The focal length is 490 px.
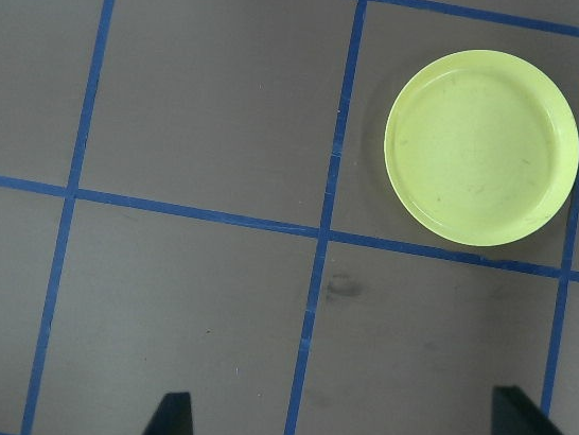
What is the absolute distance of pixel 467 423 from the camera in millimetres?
463

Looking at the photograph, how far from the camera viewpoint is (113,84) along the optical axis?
1.563 ft

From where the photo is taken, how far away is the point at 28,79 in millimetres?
477

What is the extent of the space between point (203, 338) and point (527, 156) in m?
0.36

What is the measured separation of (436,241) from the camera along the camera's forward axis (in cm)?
46.9

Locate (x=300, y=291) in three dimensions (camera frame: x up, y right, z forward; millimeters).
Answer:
(-70, 11, 468)

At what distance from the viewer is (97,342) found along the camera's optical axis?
18.44 inches

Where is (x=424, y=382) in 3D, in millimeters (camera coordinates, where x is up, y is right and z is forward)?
(-157, 129, 464)

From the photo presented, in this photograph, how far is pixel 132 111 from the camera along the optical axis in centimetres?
47.5

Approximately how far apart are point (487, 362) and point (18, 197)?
474mm

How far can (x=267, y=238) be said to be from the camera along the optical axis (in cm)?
47.0

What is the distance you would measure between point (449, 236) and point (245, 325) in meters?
0.21

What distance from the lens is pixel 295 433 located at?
0.46 m

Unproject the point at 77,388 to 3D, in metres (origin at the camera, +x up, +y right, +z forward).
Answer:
(-0.161, -0.199, 0.467)

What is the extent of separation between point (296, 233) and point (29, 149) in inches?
10.55

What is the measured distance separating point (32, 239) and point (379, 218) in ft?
1.09

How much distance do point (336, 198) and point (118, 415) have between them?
0.29 metres

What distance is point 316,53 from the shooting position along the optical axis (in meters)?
0.48
